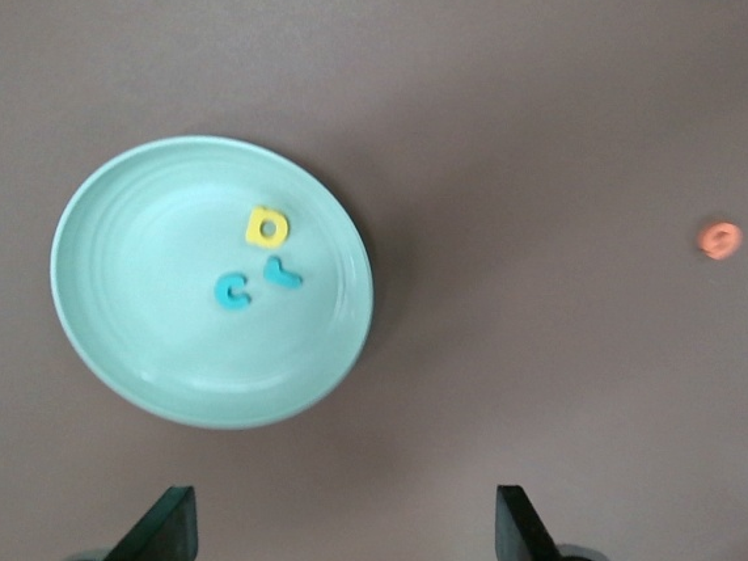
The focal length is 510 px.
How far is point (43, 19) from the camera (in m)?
0.275
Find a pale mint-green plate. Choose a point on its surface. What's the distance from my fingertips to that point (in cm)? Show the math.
Where the fingertips would meet: at (348, 496), depth ≈ 16.4 cm
Pale mint-green plate: at (149, 232), depth ≈ 31.9 cm
Ahead = object depth - fingertip depth = 31.9 - 16.4 = 15.5 cm
Right of the fingertips ≈ -13.5 cm
Down from the fingertips ≈ -10.8 cm
Straight-line distance = √(ahead² + right² + down²) = √(15.5² + (-13.5)² + (-10.8)²) = 23.2 cm
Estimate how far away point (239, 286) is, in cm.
33.8
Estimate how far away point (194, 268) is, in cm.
33.0
